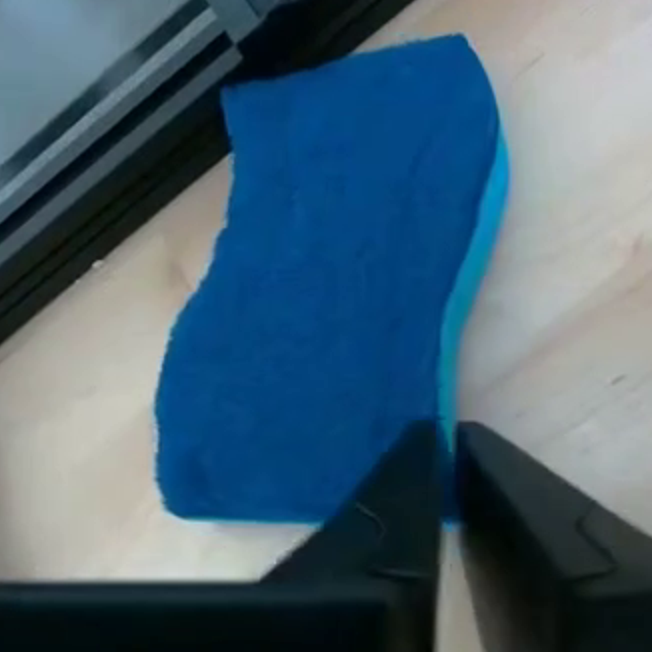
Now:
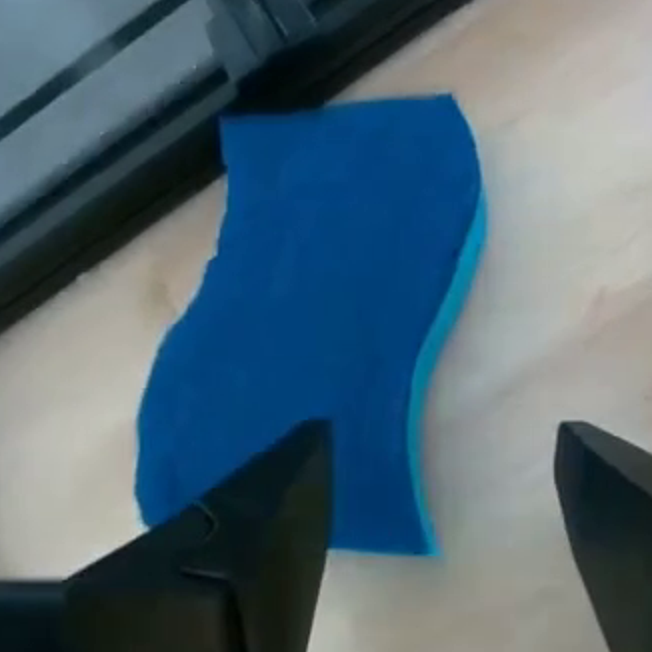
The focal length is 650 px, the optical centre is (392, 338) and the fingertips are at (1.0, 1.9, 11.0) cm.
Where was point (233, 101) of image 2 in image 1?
[235, 67]
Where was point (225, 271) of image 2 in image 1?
[236, 241]
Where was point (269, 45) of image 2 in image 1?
[270, 2]
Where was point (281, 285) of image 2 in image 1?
[294, 252]
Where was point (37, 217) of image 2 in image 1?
[46, 206]
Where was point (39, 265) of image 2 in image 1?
[48, 254]
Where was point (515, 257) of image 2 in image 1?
[543, 204]
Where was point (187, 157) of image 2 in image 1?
[191, 131]
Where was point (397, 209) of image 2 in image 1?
[412, 161]
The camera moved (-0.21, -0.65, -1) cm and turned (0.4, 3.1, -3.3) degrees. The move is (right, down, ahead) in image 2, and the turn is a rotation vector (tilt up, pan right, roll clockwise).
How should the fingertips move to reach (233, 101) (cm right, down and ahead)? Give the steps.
Match in image 1: (235, 67)
Lens distortion: small
With the camera's turn undone = (235, 67) rotated by (-0.4, -3.1, 3.3) degrees = (214, 59)
Parallax in y = 59 − 101 = -42 px
Pixels from centre = 59 − 338 = -279 px
Depth = (focal length × move down − pixels from centre × move ahead) / parallax = (650 × (-0.65) − (-279) × (-1)) / (-42) = (-422.5 − 279) / (-42) = -701.5 / (-42) = 16.7 cm
Right of the camera = (x − centre x) × depth / focal length = (233 − 392) × 16.7 / 650 = -4.1 cm
Down from the camera = (y − centre y) × depth / focal length = (101 − 338) × 16.7 / 650 = -6.1 cm
From the fingertips = (right, down, depth) − fingertips = (-4.1, -6.1, 16.7) − (1.0, 1.9, 11.0) = (-5.1, -8.0, 5.7) cm
Between the fingers? no
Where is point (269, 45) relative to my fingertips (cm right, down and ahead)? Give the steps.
Match in image 1: (270, 2)
Lens distortion: small
With the camera's turn undone = (270, 2) rotated by (-0.4, -3.1, 3.3) degrees = (253, -3)
Parallax in y = -3 − 45 = -48 px
Pixels from centre = -3 − 338 = -341 px
Depth = (focal length × move down − pixels from centre × move ahead) / parallax = (650 × (-0.65) − (-341) × (-1)) / (-48) = (-422.5 − 341) / (-48) = -763.5 / (-48) = 15.9 cm
Right of the camera = (x − centre x) × depth / focal length = (269 − 392) × 15.9 / 650 = -3.0 cm
Down from the camera = (y − centre y) × depth / focal length = (45 − 338) × 15.9 / 650 = -7.2 cm
From the fingertips = (right, down, depth) − fingertips = (-3.0, -7.2, 15.9) − (1.0, 1.9, 11.0) = (-4.0, -9.1, 4.9) cm
Between the fingers? no
